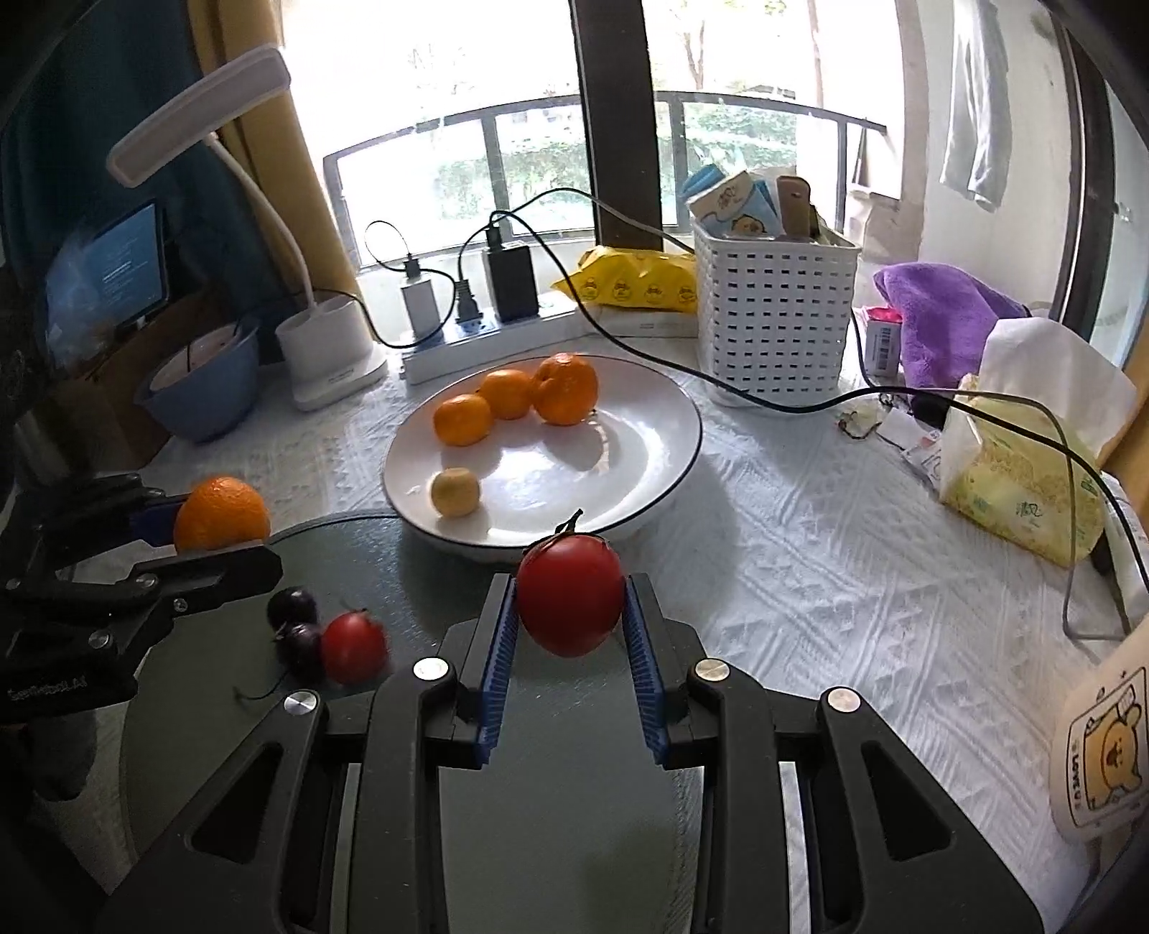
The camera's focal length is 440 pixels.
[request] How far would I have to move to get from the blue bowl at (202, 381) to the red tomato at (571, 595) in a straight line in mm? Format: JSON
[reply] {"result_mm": 396}
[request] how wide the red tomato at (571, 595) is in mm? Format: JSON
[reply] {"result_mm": 31}
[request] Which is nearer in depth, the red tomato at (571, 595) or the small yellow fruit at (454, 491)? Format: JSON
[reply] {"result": "red tomato"}
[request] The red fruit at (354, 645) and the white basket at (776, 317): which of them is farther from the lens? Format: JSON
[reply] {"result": "white basket"}
